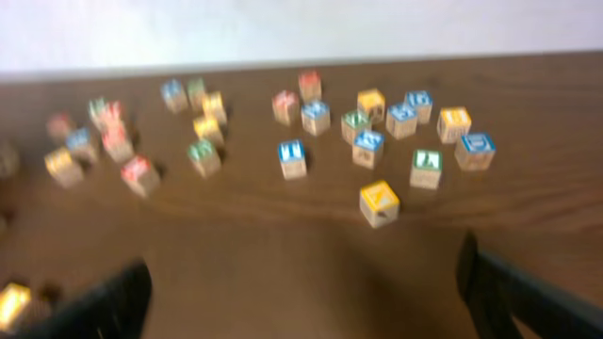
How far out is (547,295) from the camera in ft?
0.214

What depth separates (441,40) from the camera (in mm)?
516

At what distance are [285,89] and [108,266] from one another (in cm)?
35.3

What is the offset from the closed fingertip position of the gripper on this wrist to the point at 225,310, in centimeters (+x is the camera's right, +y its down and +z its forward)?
(-7.0, 10.1, 19.7)

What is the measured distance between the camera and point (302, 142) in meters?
0.425

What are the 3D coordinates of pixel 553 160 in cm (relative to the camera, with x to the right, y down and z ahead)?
(30.1, -0.9, 35.7)

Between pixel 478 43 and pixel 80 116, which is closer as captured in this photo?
pixel 478 43

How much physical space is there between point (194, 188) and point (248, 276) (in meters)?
0.146

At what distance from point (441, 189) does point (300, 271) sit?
18.5cm

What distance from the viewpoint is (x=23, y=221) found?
15.70 inches

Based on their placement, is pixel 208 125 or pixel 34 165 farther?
pixel 34 165

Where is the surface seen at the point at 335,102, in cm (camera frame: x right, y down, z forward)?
(5.8, -10.3, 47.6)

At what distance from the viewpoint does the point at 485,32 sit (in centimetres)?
49.8

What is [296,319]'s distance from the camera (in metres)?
0.277

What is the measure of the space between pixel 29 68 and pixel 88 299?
34.04 inches

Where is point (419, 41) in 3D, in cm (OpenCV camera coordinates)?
(20.9, -21.8, 52.4)

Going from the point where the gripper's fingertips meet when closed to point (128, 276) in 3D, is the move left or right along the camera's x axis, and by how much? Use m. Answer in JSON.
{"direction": "left", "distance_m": 0.046}

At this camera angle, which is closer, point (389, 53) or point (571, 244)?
point (571, 244)

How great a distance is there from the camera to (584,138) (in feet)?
1.221

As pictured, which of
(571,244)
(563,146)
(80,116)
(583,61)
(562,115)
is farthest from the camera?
(80,116)

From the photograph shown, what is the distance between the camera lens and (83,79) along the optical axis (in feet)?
2.085

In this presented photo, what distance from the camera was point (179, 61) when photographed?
2.025ft

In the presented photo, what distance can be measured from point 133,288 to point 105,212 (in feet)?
1.214

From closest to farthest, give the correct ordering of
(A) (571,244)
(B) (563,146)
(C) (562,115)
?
(A) (571,244) → (B) (563,146) → (C) (562,115)

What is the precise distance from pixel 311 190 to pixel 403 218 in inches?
4.31

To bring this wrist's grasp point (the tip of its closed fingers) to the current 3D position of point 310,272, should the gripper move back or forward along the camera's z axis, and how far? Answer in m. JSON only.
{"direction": "forward", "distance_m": 0.209}

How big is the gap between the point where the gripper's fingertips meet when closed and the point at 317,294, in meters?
0.214
